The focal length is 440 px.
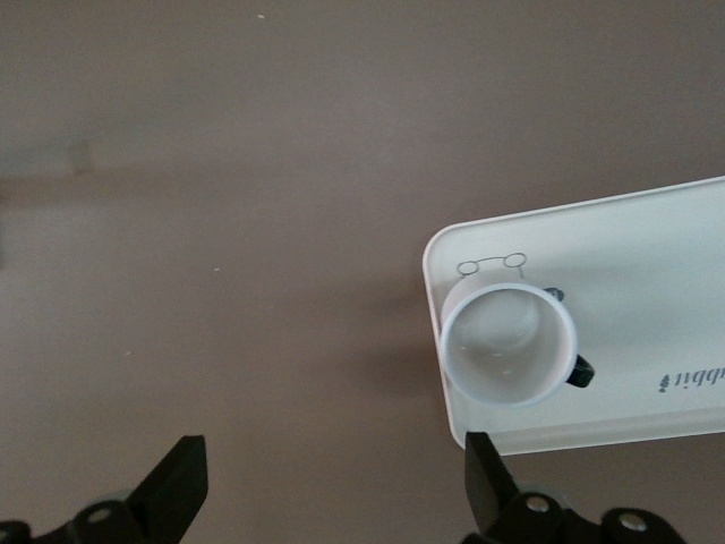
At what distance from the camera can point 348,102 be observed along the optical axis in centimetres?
37.8

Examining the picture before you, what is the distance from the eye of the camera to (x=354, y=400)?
1.389 ft

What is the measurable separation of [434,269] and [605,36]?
230 millimetres

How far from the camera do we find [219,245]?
16.26 inches

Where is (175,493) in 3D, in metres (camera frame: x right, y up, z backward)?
(-0.055, -0.062, -0.126)

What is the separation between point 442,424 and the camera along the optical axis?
0.418 metres

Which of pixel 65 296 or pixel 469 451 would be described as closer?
pixel 469 451

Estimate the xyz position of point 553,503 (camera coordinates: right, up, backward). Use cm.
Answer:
(4.5, -5.4, -10.3)

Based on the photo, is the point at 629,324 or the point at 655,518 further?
the point at 629,324

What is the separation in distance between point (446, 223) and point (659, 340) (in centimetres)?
21.2

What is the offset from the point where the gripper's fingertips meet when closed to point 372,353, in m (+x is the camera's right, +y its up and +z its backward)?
(0.016, -0.009, -0.249)

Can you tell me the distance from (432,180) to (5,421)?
51.9 centimetres

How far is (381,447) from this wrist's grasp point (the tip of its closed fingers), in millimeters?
285

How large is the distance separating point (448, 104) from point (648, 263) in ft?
0.712

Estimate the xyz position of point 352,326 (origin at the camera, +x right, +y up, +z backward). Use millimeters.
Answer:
(-12, -47, -411)

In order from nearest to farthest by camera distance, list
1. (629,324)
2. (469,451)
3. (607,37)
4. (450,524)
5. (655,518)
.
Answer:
1. (655,518)
2. (469,451)
3. (607,37)
4. (629,324)
5. (450,524)

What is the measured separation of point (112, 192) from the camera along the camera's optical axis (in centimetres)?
41.7

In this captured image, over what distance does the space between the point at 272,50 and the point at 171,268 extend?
221mm

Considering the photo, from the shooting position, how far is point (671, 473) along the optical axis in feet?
1.313

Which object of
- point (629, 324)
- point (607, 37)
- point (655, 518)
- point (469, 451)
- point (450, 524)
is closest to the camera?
point (655, 518)

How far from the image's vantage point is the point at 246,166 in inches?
15.66

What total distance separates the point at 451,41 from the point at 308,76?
12.3cm

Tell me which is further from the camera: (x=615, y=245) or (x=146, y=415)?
(x=146, y=415)

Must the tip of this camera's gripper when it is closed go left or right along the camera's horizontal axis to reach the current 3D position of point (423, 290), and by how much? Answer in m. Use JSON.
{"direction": "right", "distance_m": 0.062}

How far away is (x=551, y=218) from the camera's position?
373 millimetres

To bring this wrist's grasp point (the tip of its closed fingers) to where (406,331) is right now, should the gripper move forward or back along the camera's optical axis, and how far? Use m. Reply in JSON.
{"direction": "forward", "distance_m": 0.242}

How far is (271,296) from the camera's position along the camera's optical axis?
41.6 centimetres
